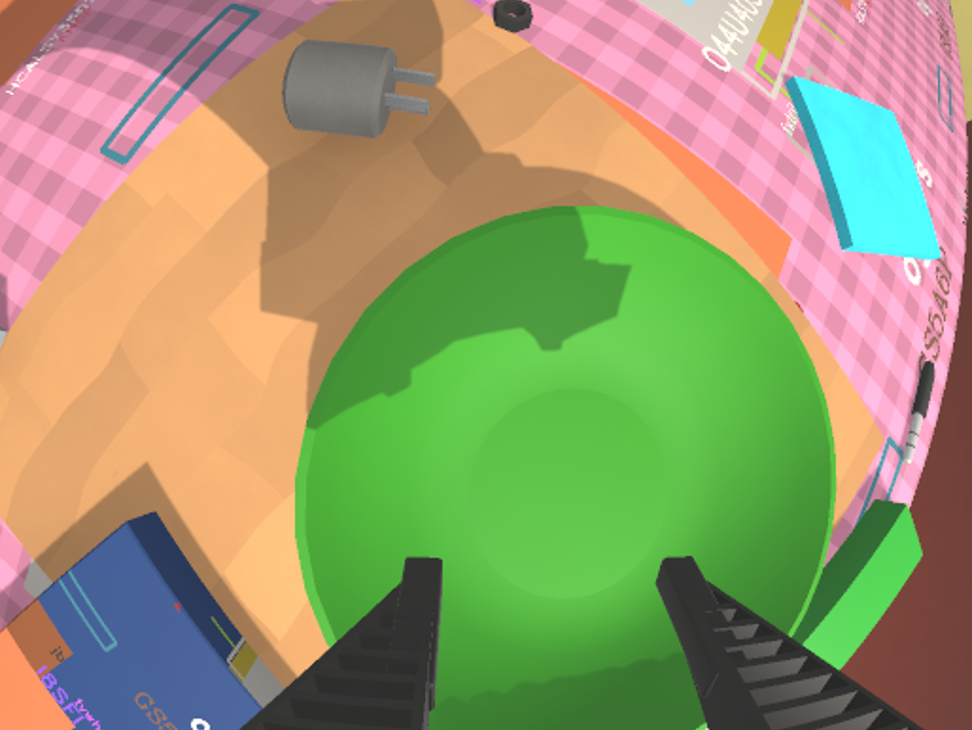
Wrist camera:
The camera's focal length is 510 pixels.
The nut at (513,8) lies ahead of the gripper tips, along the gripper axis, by 16.1 centimeters.
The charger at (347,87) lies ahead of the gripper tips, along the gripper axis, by 9.5 centimeters.
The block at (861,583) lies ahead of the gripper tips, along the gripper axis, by 5.8 centimeters.
